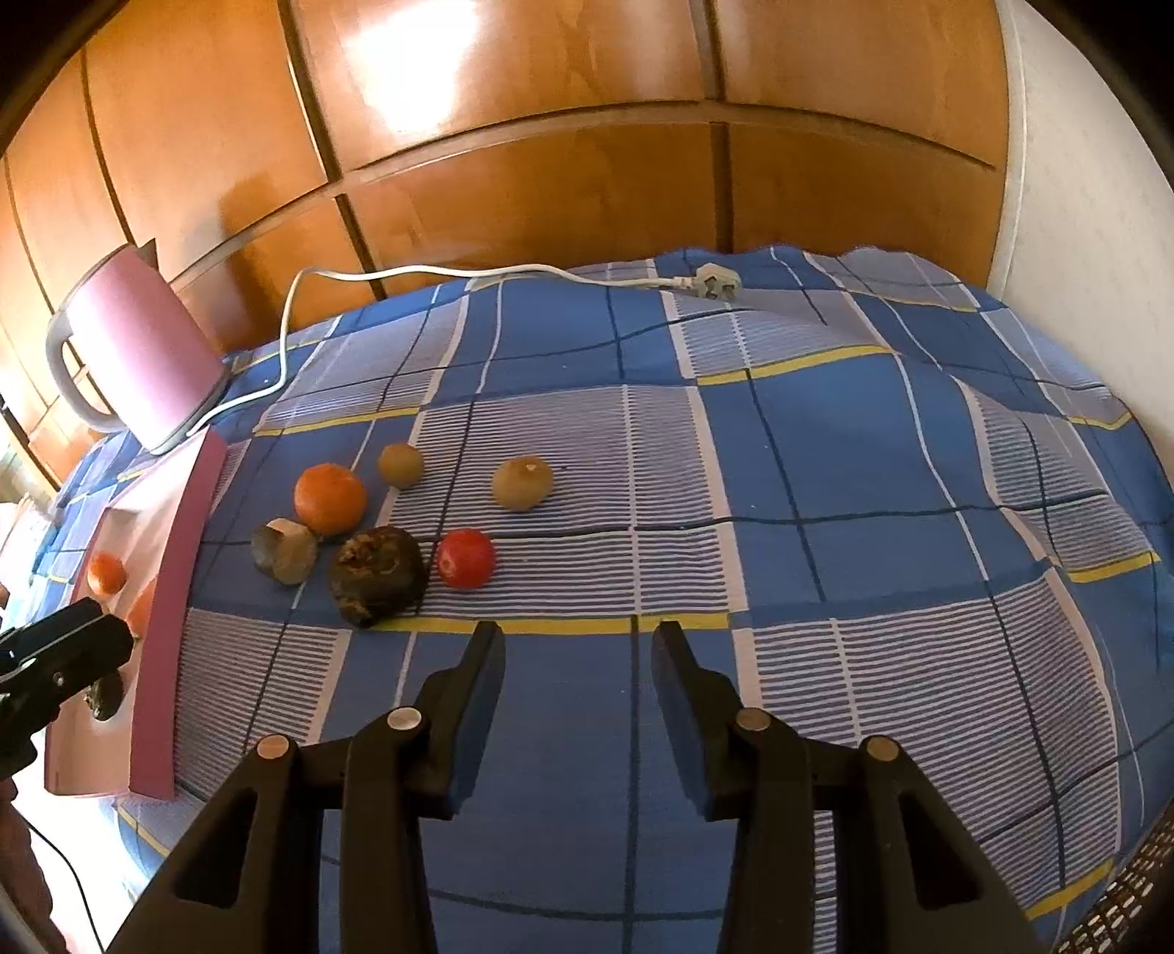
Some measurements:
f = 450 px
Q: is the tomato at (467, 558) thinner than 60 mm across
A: Yes
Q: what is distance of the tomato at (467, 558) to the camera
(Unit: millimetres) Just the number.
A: 180
